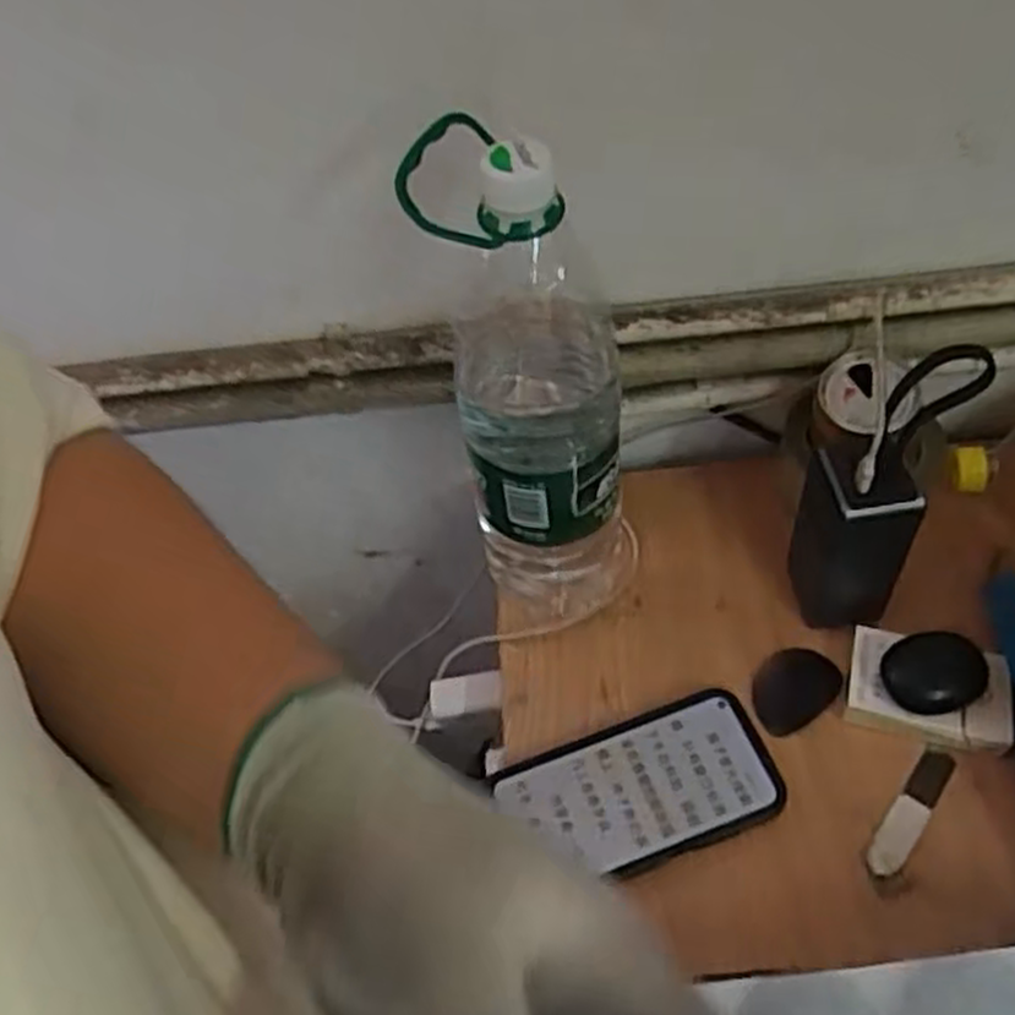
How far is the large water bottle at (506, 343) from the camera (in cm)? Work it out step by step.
Edges: (464, 111), (586, 619)
Physical span ≈ 29.2 cm
Span in the image = √((586 − 464)² + (619 − 111)²) = 522 px
Focal length ≈ 970 px
Depth = focal length × physical span / span in the image = 970 × 29.2 / 522 = 54.3 cm
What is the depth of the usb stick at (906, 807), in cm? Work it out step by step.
Edges: (946, 752), (873, 879)
Physical span ≈ 8.3 cm
Span in the image = √((946 − 873)² + (879 − 752)²) = 146 px
Depth = focal length × physical span / span in the image = 970 × 8.3 / 146 = 55.1 cm
